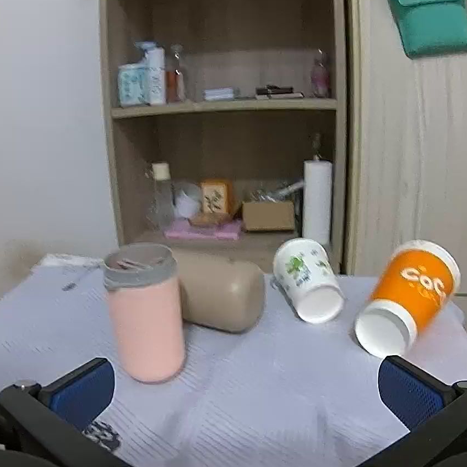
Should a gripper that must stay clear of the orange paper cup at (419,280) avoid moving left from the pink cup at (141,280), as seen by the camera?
no
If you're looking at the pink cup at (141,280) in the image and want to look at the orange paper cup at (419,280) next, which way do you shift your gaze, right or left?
right
